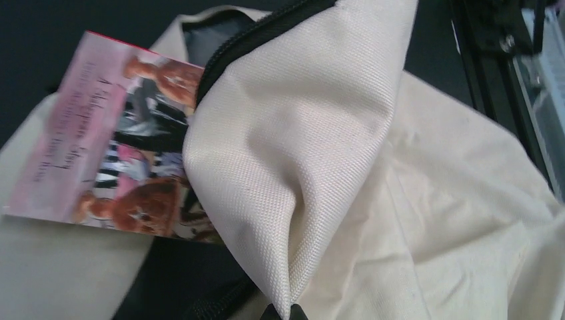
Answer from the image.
Going straight from the dark zipper seen at x=266, y=30 to the point at x=54, y=72 covers 26 cm.
Out of the dark zipper seen at x=266, y=30 and the point at x=178, y=169, closest to the camera is the dark zipper seen at x=266, y=30.
In the real scene, the point at x=285, y=252 and the point at x=408, y=204 are separated by 18 cm, point to point.
Looking at the point at x=344, y=183 and the point at x=54, y=72, what sits nearer the lens is the point at x=344, y=183.
Of the point at x=550, y=234 and the point at x=244, y=41, nearest the camera position is the point at x=244, y=41.
The point at x=285, y=252 lies at roughly 9 cm from the camera.
As far as I can tell, the point at x=408, y=204 is 24 cm from the camera.
